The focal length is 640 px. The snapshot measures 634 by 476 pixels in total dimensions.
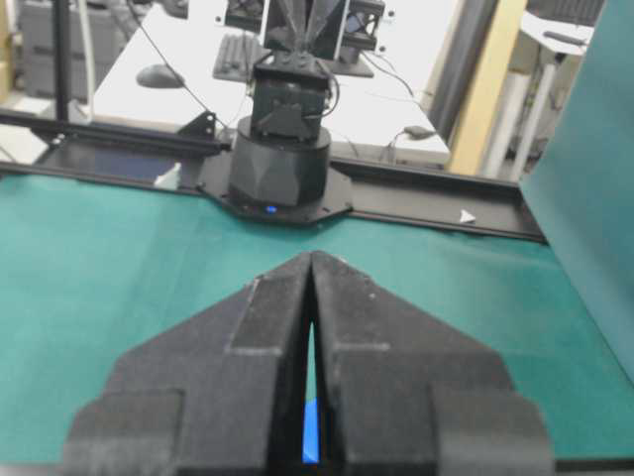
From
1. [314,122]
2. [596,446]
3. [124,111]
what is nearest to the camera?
[596,446]

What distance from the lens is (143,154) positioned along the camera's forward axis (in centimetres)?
85.7

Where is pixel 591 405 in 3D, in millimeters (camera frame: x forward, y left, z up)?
(541, -234, -132)

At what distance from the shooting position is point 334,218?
76.0 cm

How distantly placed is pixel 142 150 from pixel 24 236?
26.0 cm

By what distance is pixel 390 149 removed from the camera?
3.508 feet

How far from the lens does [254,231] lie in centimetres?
71.2

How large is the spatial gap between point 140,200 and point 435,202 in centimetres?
38.2

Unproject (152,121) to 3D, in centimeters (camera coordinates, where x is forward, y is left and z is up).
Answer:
(103.0, 25.7, 20.2)

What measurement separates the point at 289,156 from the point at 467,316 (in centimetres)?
24.6

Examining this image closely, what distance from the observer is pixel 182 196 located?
76.3cm

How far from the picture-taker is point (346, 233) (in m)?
0.747

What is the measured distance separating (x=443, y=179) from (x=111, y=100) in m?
0.577

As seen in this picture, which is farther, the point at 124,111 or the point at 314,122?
the point at 124,111

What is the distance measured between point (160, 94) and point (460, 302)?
0.729 metres

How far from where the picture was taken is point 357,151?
106.8 cm

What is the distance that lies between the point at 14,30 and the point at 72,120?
230.3 cm

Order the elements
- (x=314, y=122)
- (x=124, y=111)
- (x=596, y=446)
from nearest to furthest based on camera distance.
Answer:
(x=596, y=446)
(x=314, y=122)
(x=124, y=111)

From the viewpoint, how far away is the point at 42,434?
0.433 m

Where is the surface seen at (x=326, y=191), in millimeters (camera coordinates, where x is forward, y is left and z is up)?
(776, -16, 67)

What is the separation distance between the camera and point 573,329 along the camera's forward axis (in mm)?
634

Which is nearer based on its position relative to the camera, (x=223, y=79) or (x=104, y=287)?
(x=104, y=287)
